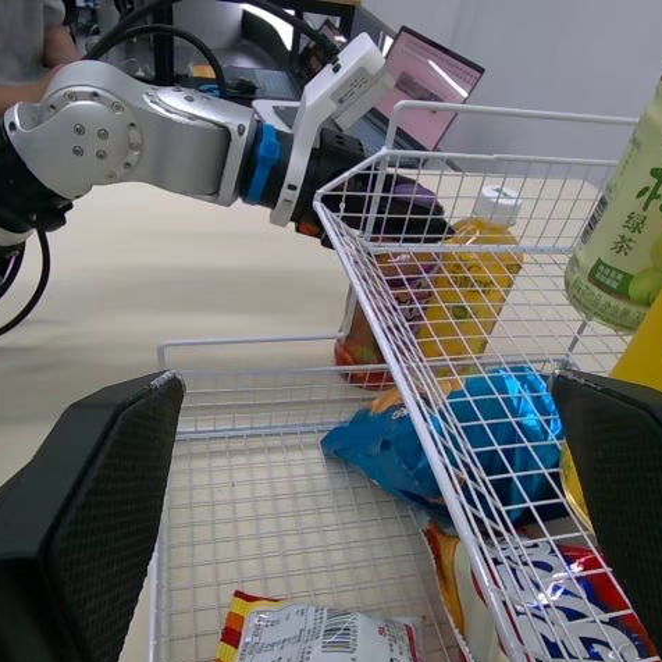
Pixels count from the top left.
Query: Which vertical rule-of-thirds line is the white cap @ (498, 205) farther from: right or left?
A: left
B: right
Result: A
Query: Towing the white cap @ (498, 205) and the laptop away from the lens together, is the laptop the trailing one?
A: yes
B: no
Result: B
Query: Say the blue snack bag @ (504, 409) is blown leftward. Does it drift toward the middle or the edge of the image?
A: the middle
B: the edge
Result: A
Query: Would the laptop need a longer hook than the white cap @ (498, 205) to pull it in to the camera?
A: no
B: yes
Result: B
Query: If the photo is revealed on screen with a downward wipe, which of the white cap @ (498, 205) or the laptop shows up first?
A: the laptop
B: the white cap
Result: A
